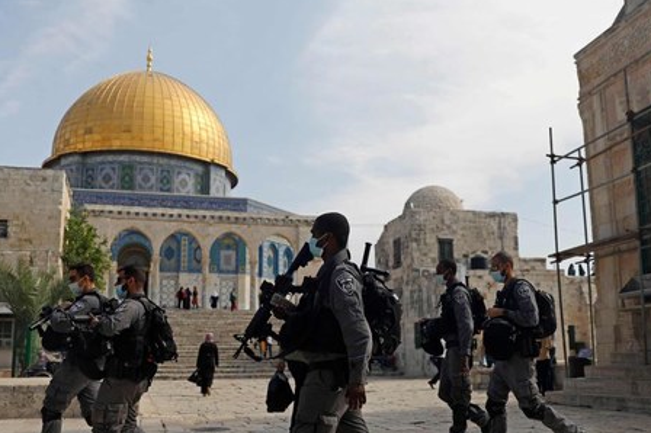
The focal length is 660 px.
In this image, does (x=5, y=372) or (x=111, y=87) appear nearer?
(x=5, y=372)

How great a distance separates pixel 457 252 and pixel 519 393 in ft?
81.7

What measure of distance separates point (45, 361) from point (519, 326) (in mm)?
13309

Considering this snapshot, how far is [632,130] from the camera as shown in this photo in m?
10.9

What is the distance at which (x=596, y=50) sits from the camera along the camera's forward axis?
11.9 metres

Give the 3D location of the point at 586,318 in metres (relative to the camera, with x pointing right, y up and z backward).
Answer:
(10.98, -4.31, -27.10)

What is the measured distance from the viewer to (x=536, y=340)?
17.2 ft

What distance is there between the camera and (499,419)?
5146 millimetres

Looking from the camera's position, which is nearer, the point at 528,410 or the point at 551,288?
the point at 528,410

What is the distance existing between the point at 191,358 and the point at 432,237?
12311mm

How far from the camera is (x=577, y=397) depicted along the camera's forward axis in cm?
975

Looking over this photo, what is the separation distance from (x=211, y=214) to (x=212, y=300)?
186 inches

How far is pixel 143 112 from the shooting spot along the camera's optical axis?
38444mm

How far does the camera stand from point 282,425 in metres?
8.47

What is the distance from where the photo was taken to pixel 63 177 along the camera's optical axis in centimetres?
2355

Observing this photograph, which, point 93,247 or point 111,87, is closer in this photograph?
point 93,247

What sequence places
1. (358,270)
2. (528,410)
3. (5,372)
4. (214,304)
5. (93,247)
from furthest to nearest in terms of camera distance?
(214,304), (93,247), (5,372), (528,410), (358,270)

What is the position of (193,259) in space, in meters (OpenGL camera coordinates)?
(-6.80, -2.25, -34.80)

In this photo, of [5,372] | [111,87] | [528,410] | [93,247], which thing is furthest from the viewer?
[111,87]

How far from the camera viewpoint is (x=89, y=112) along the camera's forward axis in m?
38.8

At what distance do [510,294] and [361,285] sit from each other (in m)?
2.26

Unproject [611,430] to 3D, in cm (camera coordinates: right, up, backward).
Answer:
(306, -230, -683)

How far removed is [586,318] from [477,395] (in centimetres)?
1646
